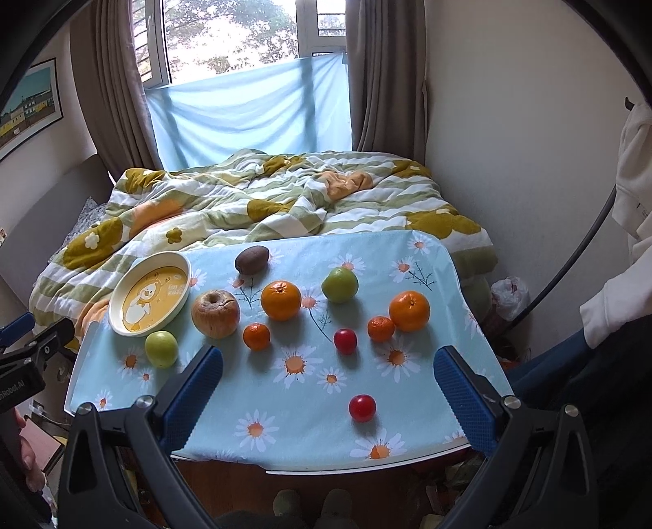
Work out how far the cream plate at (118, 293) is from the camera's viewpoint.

0.379 m

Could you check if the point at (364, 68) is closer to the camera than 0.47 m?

no

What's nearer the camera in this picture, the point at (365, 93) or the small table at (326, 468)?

the small table at (326, 468)

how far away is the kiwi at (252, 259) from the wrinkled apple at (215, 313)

0.136 m

